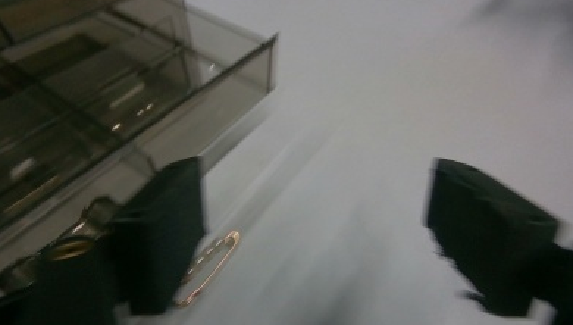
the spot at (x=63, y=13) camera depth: 5 inches
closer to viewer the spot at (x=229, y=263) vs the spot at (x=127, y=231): The spot at (x=127, y=231)
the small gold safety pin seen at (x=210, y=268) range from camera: 6 inches
